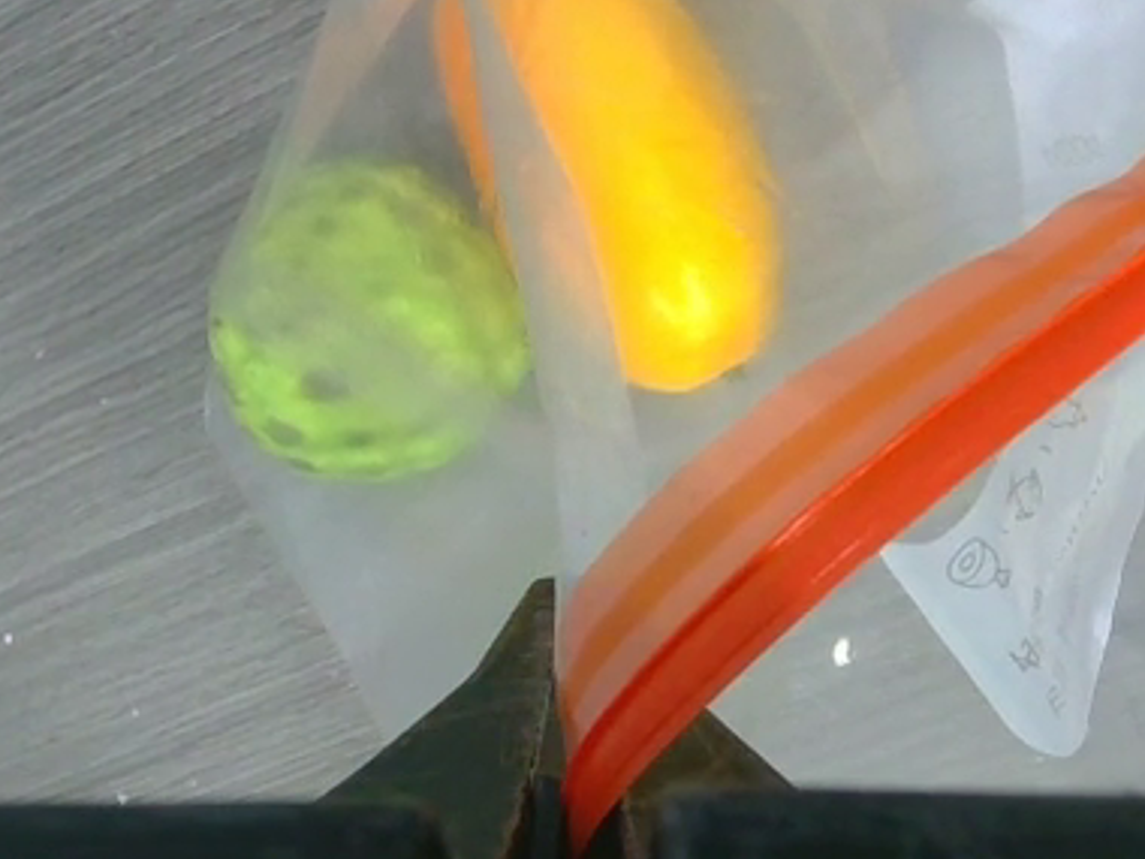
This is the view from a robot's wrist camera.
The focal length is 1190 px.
**5cm of clearance, enough for the bumpy lime-green ball?**
No

**i need the depth for the bumpy lime-green ball
Give it in cm.**
Approx. 31.5cm

**How far apart, point to point, are the bumpy lime-green ball at (366, 330) and the yellow-orange fruit at (640, 113) (cm)?**
Approx. 9.3cm

